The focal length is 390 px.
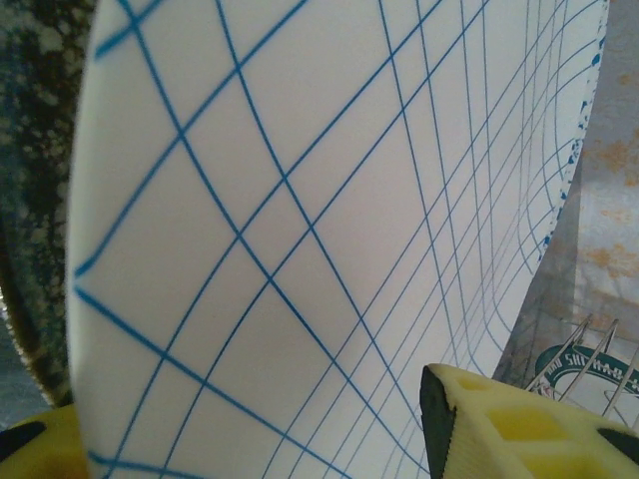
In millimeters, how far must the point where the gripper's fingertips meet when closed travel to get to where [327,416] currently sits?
49

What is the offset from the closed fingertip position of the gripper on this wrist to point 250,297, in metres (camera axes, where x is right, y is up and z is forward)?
(-0.017, 0.021, 0.000)

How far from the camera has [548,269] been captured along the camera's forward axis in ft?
1.221

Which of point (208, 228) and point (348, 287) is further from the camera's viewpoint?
point (348, 287)

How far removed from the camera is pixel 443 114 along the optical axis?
0.131 meters

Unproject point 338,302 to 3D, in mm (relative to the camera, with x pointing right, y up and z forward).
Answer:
(8, -19, 122)

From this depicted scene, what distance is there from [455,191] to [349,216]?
60 mm

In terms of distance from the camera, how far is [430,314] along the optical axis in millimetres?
168

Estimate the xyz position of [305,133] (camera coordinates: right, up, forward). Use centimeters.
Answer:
(-0.2, 2.5, 9.3)

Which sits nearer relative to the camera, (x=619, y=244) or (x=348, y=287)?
(x=348, y=287)

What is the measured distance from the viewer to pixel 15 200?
0.212 feet

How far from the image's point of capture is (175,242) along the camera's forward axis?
0.077m

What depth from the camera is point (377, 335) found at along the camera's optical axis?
14.5 cm

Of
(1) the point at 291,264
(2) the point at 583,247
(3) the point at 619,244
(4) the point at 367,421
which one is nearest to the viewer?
(1) the point at 291,264

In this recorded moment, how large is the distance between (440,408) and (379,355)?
7.2 cm

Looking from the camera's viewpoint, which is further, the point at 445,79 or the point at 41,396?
the point at 445,79

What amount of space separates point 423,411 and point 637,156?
1.106ft

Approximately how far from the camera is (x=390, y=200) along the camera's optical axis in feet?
0.412

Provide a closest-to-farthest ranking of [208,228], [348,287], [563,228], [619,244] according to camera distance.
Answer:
1. [208,228]
2. [348,287]
3. [563,228]
4. [619,244]

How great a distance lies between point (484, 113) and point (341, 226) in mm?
80

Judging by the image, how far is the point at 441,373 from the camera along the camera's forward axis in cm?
8.3

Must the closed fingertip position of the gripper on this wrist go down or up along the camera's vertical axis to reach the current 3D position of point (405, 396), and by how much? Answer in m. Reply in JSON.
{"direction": "down", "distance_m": 0.035}

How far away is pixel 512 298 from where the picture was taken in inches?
8.98

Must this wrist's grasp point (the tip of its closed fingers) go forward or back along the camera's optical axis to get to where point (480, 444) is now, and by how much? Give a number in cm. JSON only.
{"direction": "back", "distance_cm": 3.5}

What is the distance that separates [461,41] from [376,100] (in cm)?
4.2

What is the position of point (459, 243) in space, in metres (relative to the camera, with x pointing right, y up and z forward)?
(0.062, -0.002, 0.168)

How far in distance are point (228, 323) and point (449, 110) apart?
10.0 cm
